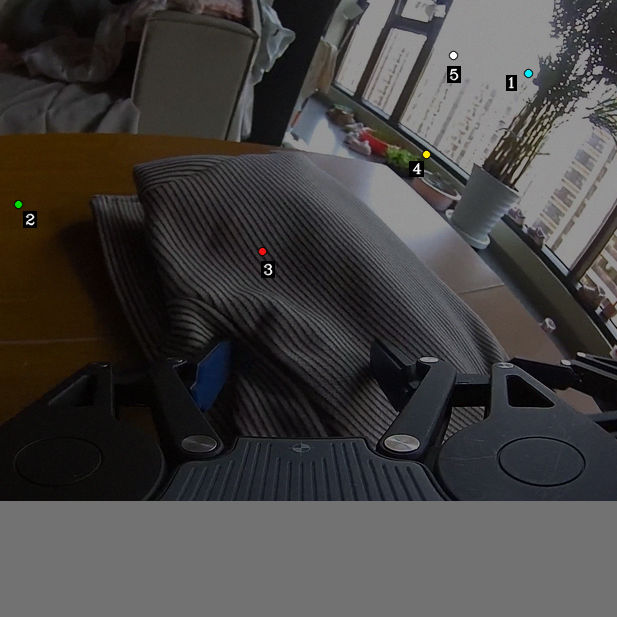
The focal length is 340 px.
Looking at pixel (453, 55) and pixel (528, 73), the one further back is pixel (453, 55).
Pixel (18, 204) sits 0.19 m from the camera.
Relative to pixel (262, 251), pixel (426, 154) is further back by 2.33 m.
